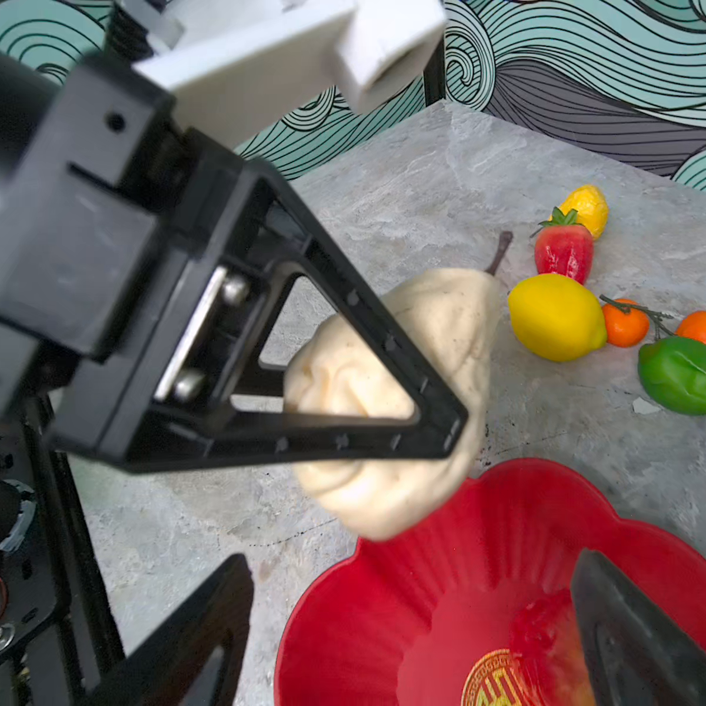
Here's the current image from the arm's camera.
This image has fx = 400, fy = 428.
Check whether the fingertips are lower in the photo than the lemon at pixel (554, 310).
yes

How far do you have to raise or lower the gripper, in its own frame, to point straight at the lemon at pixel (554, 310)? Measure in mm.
37 mm down

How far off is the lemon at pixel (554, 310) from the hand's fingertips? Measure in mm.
approx. 282 mm

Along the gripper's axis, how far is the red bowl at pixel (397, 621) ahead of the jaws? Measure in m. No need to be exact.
approx. 0.09 m

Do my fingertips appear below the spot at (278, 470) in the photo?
yes

